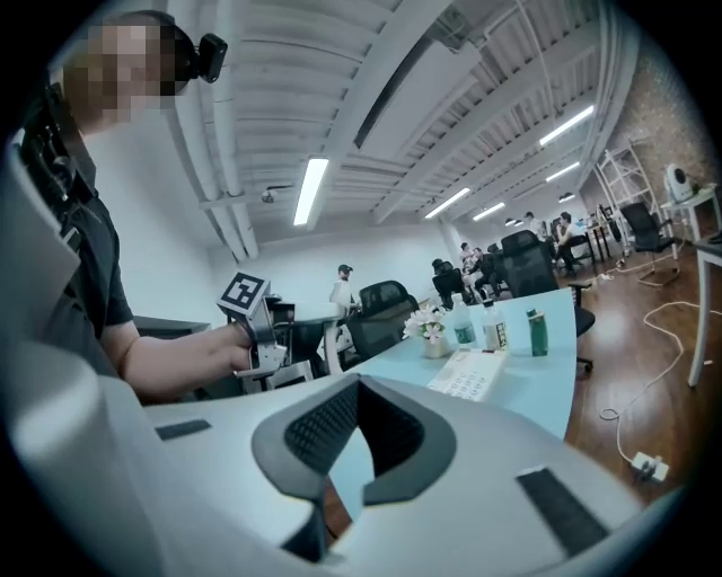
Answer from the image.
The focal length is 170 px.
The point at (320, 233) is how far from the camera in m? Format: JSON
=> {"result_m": 3.31}
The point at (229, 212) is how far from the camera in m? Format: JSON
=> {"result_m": 1.72}
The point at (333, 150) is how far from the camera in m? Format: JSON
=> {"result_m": 1.64}
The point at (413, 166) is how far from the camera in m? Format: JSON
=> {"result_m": 2.64}
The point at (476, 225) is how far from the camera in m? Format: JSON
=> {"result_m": 4.61}
